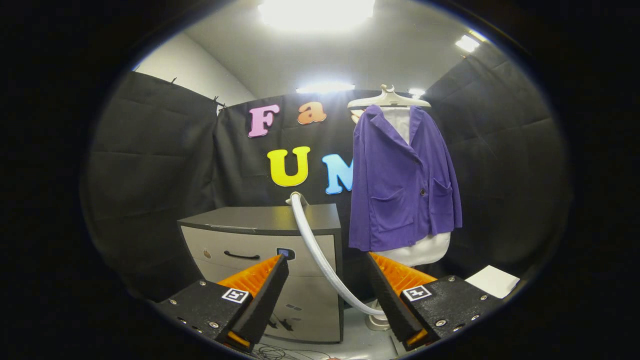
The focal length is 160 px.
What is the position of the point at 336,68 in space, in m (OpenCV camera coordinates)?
(0.205, -2.348, 2.111)

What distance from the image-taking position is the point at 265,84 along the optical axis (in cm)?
228.6

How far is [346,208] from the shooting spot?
102.9 centimetres

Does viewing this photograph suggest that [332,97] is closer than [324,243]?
No

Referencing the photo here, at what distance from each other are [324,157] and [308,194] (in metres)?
0.299

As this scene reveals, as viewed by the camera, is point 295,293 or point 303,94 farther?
point 303,94

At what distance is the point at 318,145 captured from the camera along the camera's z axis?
109.2 centimetres

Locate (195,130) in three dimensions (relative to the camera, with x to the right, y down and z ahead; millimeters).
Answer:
(-916, -453, 821)

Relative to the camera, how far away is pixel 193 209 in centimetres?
79.7

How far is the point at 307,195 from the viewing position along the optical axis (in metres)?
1.054

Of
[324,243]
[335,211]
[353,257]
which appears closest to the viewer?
[324,243]

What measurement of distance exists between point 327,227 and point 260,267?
204 mm

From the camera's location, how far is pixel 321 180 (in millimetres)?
1063

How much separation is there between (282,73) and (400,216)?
297.0 centimetres

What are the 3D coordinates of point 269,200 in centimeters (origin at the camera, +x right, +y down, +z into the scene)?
(-36.8, 10.3, 103.9)

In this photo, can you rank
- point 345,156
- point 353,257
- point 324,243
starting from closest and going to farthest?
point 324,243 < point 353,257 < point 345,156

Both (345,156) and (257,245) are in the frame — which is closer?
(257,245)

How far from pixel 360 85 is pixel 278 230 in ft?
11.785

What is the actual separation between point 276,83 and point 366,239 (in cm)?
321.9

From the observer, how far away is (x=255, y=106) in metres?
1.097

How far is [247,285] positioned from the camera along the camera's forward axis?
0.278 ft

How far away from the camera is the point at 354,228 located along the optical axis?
506 millimetres

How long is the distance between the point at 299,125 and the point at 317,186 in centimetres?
52.8
